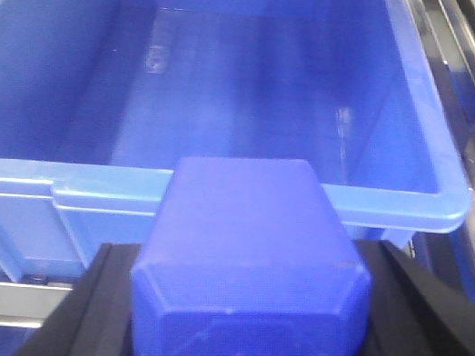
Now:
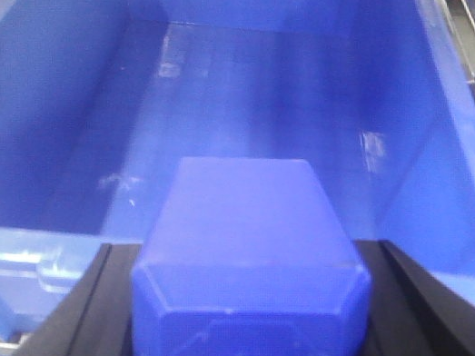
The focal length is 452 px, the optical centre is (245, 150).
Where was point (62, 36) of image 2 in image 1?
[59, 16]
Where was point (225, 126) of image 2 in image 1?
[211, 101]
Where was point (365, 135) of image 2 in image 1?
[339, 106]
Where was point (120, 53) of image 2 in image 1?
[112, 37]
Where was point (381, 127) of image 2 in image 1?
[351, 99]
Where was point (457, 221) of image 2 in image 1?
[407, 158]
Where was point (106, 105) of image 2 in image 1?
[101, 83]
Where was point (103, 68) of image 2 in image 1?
[97, 50]
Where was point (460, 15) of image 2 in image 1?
[431, 2]
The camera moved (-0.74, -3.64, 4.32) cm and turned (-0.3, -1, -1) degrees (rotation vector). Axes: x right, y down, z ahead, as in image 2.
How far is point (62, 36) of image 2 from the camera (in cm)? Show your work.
Same point in image 1: (59, 16)
Lens distortion: small
Corrected for the turn = (59, 16) rotated by (0.3, 1, 1) degrees = (70, 11)
Disparity in y = 11 − 36 = -25 px
Pixels from centre = 11 − 150 = -139 px
Depth = (focal length × move down − pixels from centre × move ahead) / disparity = (452 × (-3.64) − (-139) × 4.32) / (-25) = (-1645.28 − (-600.48)) / (-25) = -1044.8 / (-25) = 41.8 cm
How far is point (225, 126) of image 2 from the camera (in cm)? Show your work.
Same point in image 1: (211, 101)
Lens distortion: small
Corrected for the turn = (211, 101) rotated by (0.3, 1, 1) degrees = (220, 98)
Disparity in y = 98 − 126 = -28 px
Pixels from centre = 98 − 150 = -52 px
Depth = (focal length × move down − pixels from centre × move ahead) / disparity = (452 × (-3.64) − (-52) × 4.32) / (-28) = (-1645.28 − (-224.64)) / (-28) = -1420.64 / (-28) = 50.7 cm
